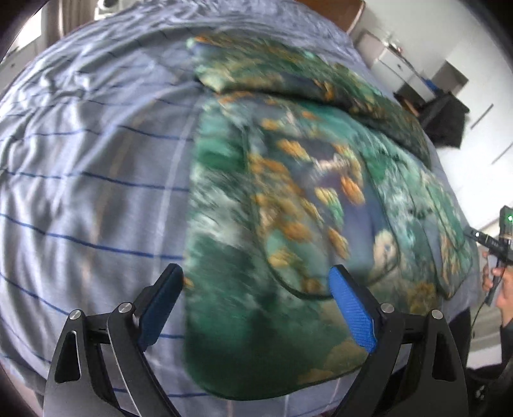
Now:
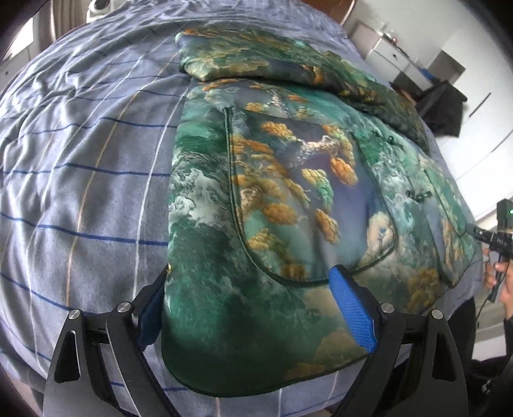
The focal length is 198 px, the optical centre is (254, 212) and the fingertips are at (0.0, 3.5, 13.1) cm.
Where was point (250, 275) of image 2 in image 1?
[271, 291]
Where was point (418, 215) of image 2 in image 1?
[419, 232]
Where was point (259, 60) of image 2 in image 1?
[273, 74]
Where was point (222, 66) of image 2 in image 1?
[238, 79]
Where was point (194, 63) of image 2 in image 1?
[209, 74]
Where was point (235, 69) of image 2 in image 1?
[251, 83]
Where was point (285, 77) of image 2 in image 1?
[298, 92]
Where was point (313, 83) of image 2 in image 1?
[325, 100]
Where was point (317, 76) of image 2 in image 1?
[328, 92]
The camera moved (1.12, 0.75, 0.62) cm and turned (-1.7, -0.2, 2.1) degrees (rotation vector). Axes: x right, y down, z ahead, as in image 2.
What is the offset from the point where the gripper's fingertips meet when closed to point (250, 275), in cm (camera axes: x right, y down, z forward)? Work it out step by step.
In image 1: (271, 291)
Lens distortion: too large to triangulate
Depth: about 9.0 cm
Right of the camera = (x - centre x) * depth / focal length = (250 - 254) * 9.0 / 198 = -0.2 cm
Down from the camera = (y - centre y) * depth / focal length = (275 - 212) * 9.0 / 198 = 2.9 cm
From the fingertips = (right, down, depth) - fingertips = (-0.2, 2.9, 9.0) - (0.0, 3.5, 13.1) = (-0.2, -0.6, -4.1) cm
Between the fingers? maybe
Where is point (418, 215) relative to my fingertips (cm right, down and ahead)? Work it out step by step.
In image 1: (419, 232)
Lens distortion: too large to triangulate
Depth: about 14.2 cm
Right of the camera: about 15.8 cm
Down from the camera: about 0.3 cm
From the fingertips = (right, down, depth) - fingertips = (15.8, 0.3, 14.2) - (0.0, 3.5, 13.1) = (15.8, -3.2, 1.1) cm
Between the fingers? no
